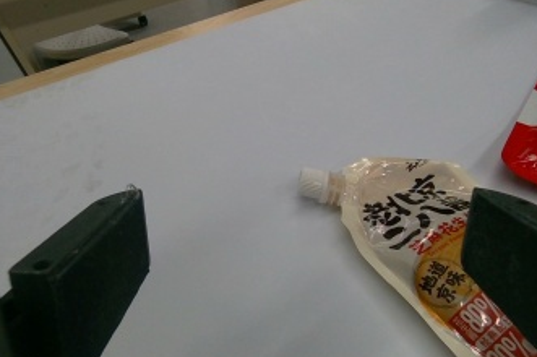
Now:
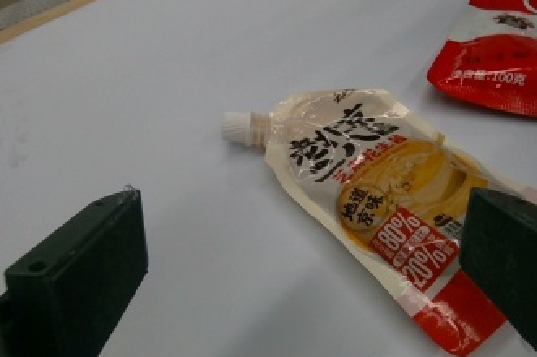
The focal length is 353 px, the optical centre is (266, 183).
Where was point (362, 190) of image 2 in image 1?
[442, 265]
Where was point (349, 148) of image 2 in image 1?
[423, 219]
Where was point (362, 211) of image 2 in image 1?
[442, 286]
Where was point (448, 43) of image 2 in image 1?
[517, 124]
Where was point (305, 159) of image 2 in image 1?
[379, 224]
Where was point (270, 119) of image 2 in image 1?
[345, 179]
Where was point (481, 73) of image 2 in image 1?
out of view
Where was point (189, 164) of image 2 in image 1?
[260, 212]
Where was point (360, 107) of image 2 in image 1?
[432, 179]
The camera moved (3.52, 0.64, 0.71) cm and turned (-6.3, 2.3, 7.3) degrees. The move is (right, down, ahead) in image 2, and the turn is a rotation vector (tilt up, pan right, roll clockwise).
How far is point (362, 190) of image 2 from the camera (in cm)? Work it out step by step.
Match in image 1: (442, 265)
Lens distortion: small
With the camera's turn undone = (442, 265) rotated by (6.3, -2.3, -7.3) degrees = (428, 203)
Parallax in x = 428 − 362 = 66 px
Pixels from centre = 428 − 266 = 162 px
Depth = (focal length × move right − pixels from centre × move ahead) / parallax = (353 × 3.52 − 162 × 0.71) / 66 = (1242.56 − 115.02) / 66 = 1127.54 / 66 = 17.1 cm
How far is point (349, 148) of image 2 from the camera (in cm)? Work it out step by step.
Match in image 1: (423, 219)
Lens distortion: small
With the camera's turn undone = (423, 219) rotated by (6.3, -2.3, -7.3) degrees = (407, 161)
Parallax in x = 407 − 349 = 58 px
Pixels from centre = 407 − 266 = 141 px
Depth = (focal length × move right − pixels from centre × move ahead) / parallax = (353 × 3.52 − 141 × 0.71) / 58 = (1242.56 − 100.11) / 58 = 1142.45 / 58 = 19.7 cm
